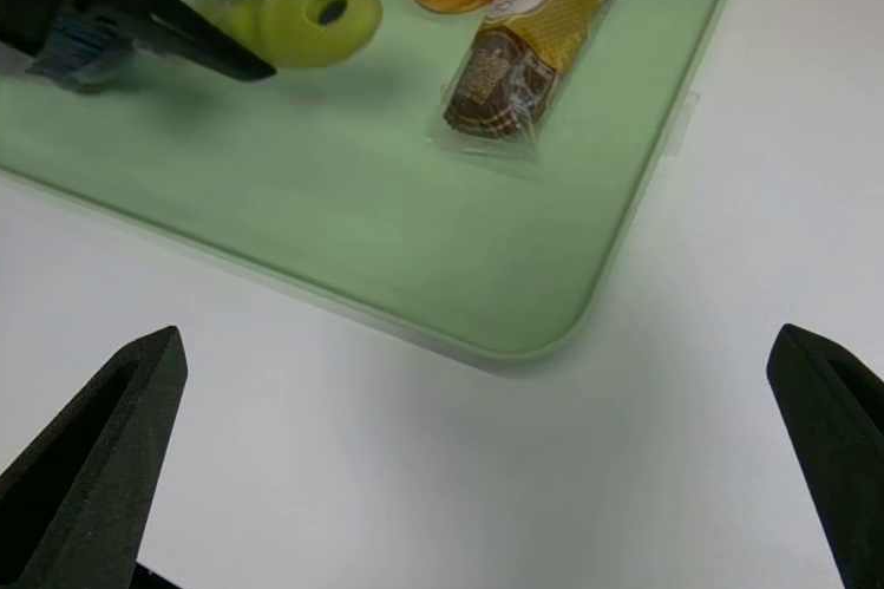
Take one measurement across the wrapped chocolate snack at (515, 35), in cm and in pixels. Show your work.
Real span: about 4.4 cm
Endpoints: (483, 20), (574, 63)
Span in the image = sqrt((574 - 483)^2 + (63 - 20)^2) = 101 px
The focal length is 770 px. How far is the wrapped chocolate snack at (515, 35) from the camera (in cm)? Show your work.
Distance = focal length * real span / span in the image = 770 * 4.4 / 101 = 33.5 cm
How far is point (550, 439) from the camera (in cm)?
30.4
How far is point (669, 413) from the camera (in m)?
0.293
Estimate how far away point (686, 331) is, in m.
0.299
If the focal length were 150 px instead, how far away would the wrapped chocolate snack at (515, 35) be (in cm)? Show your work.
Distance = focal length * real span / span in the image = 150 * 4.4 / 101 = 6.5 cm
